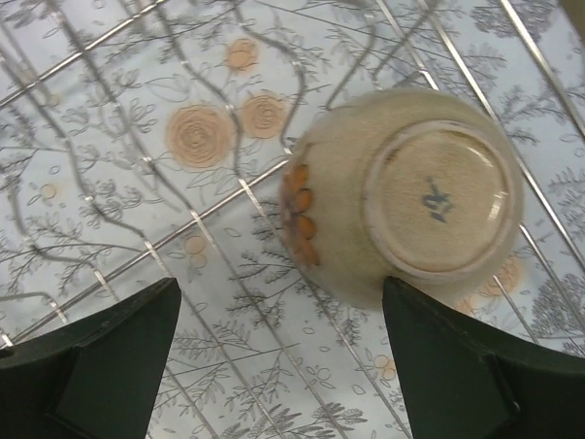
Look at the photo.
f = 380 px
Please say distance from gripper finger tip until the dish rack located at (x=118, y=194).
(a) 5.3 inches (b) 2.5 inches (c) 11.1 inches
a
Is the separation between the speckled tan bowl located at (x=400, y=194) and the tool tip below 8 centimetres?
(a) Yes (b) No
a
